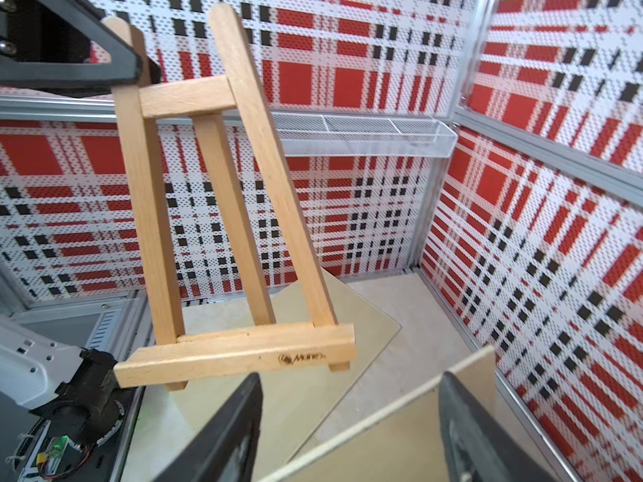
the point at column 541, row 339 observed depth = 0.520 metres
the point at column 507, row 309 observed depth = 0.590 metres
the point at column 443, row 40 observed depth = 0.568 metres
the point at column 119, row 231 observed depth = 0.650 metres
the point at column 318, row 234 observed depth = 0.782 metres
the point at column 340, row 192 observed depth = 0.722 metres
